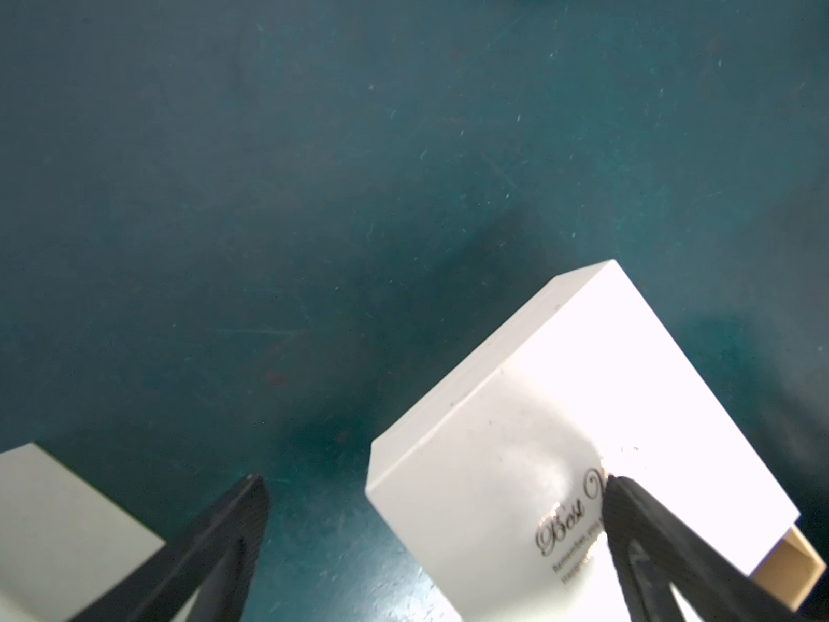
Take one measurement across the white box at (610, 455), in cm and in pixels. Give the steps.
Actual size: about 8.7 cm
Endpoints: (435, 583), (706, 386)
Size in the image = sqrt((706 - 435)^2 + (583 - 386)^2) = 335 px
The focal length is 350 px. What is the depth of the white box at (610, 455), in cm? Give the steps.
Distance from the camera = focal length * actual size / size in the image = 350 * 8.7 / 335 = 9.1 cm
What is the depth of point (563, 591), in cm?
8.9
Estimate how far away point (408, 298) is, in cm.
12.5
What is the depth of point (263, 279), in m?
0.12
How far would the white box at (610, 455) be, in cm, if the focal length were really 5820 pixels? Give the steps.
Distance from the camera = focal length * actual size / size in the image = 5820 * 8.7 / 335 = 151.1 cm
